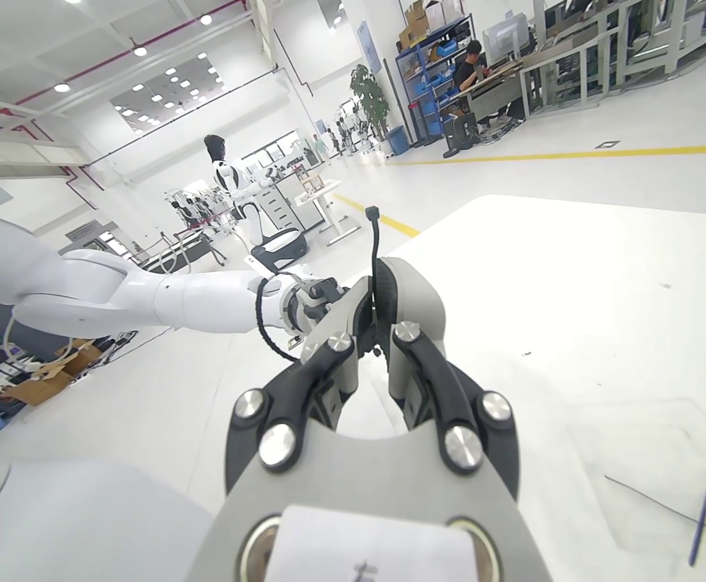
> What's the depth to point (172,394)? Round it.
1.9 meters.
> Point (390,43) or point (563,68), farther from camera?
Point (390,43).
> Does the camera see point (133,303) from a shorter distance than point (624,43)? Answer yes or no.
Yes.
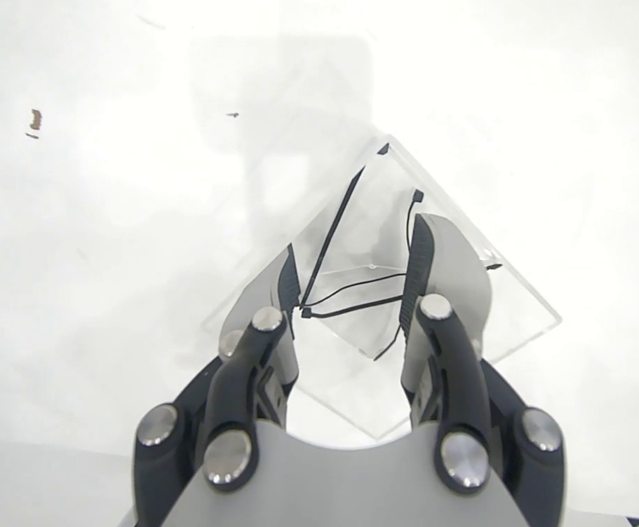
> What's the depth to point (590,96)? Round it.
0.1 meters.
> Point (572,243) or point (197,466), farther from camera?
Point (572,243).
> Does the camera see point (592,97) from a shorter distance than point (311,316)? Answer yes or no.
Yes.
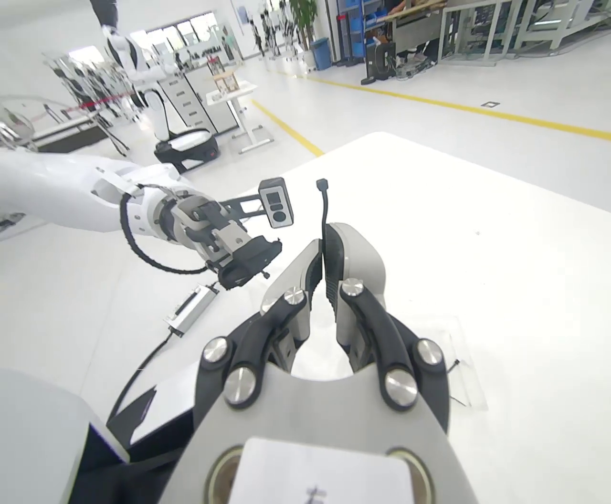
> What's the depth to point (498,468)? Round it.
0.2 meters.
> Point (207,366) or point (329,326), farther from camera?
Point (329,326).
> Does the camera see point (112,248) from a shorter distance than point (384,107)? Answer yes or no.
Yes.
